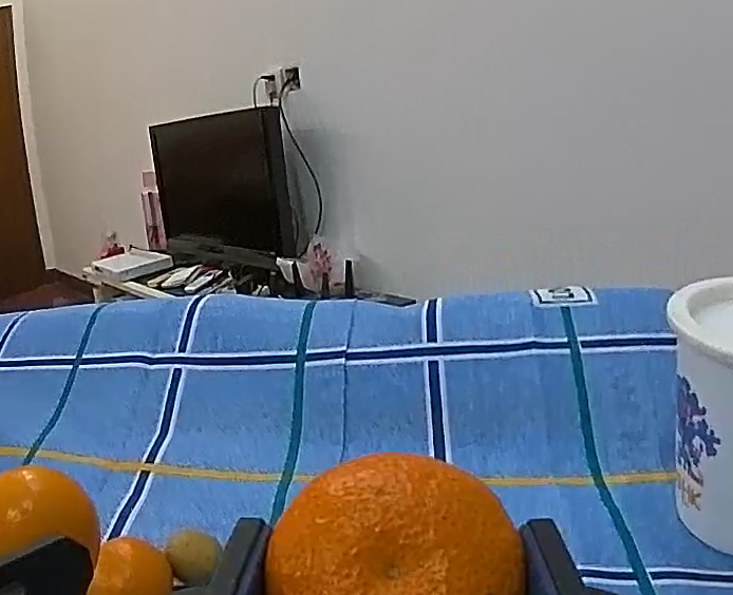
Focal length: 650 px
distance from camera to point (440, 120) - 149.9 centimetres
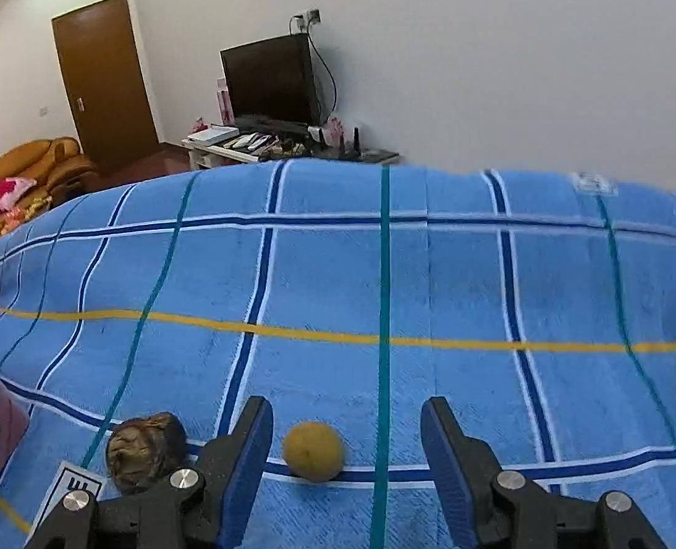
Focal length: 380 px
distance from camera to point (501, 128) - 109.0 centimetres
